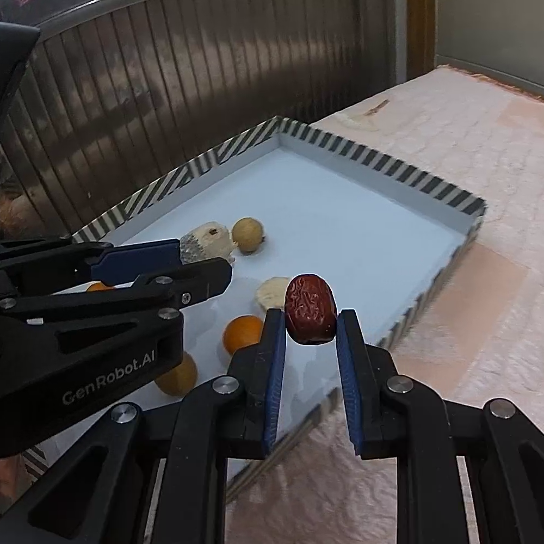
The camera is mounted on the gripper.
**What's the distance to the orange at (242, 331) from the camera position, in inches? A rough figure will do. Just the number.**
7

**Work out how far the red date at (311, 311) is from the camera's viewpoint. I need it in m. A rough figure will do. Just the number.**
0.12

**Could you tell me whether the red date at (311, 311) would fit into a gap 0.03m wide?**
yep

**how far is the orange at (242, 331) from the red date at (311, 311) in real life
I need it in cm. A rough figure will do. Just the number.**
6

